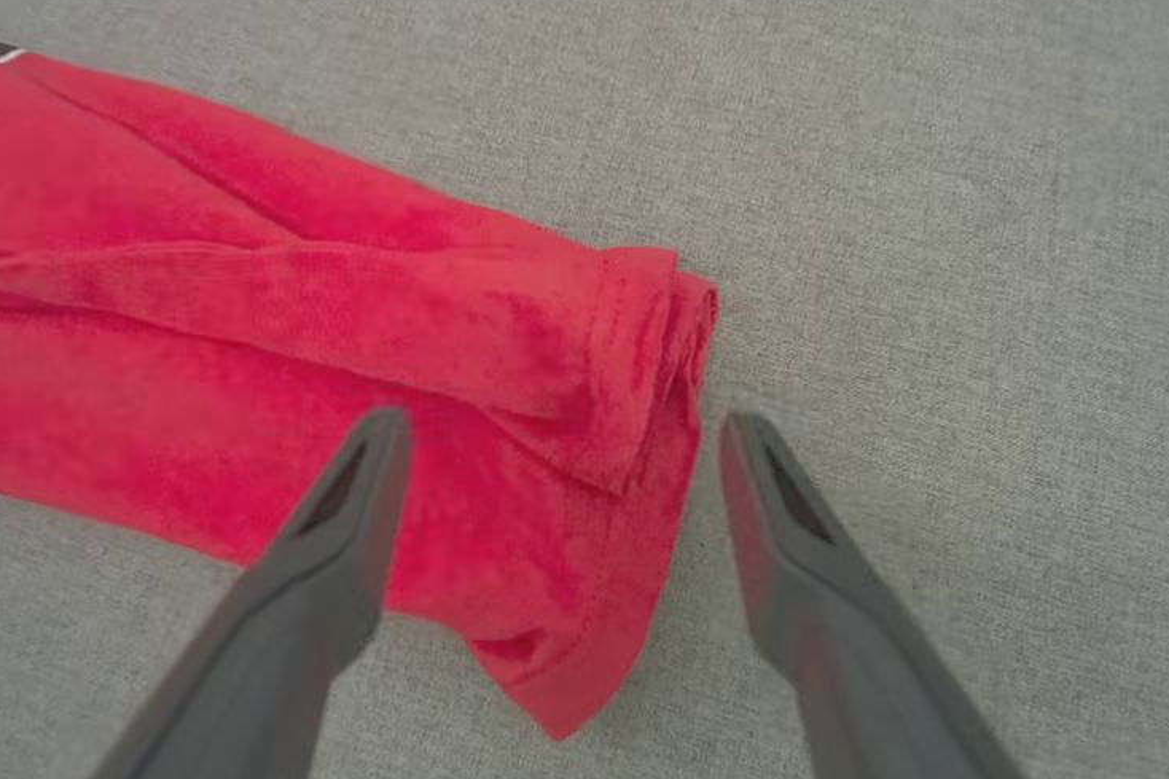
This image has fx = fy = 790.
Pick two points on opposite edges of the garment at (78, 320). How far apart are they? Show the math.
Physical size ≈ 12.1 cm
Edge pixels: (21, 497), (155, 85)
Size in the image = √((155 − 21)² + (497 − 85)²) = 433 px
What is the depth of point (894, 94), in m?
0.232
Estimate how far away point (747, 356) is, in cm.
20.8
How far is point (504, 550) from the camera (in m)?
0.176
